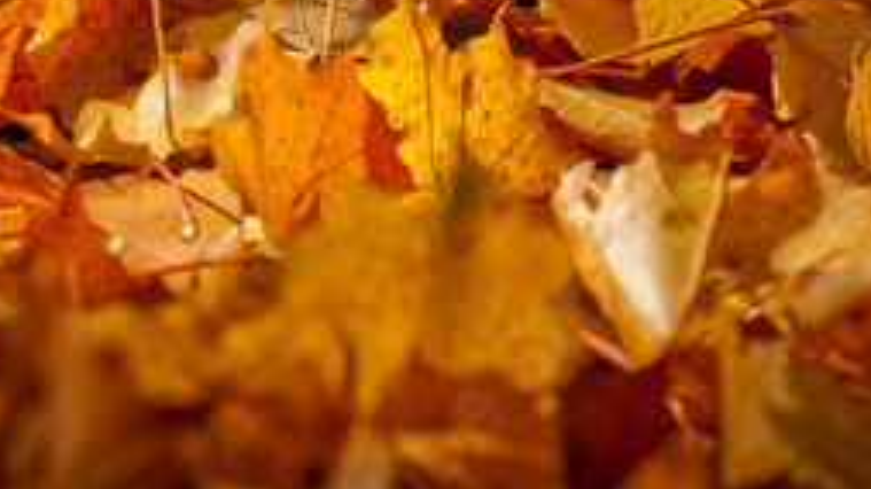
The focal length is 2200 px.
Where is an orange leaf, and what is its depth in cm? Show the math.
Pixel: (304, 139)
Opposite edges: (239, 74), (407, 187)
Apparent size = sqrt((407 - 239)**2 + (187 - 74)**2) = 202 px
Real size ~ 5.5 cm
Depth = focal length * real size / apparent size = 2200 * 5.5 / 202 = 59.9 cm
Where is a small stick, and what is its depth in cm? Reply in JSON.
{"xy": [160, 29], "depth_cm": 62.8}
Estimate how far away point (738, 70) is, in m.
0.694
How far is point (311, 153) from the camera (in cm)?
59.6
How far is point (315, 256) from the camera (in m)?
0.484
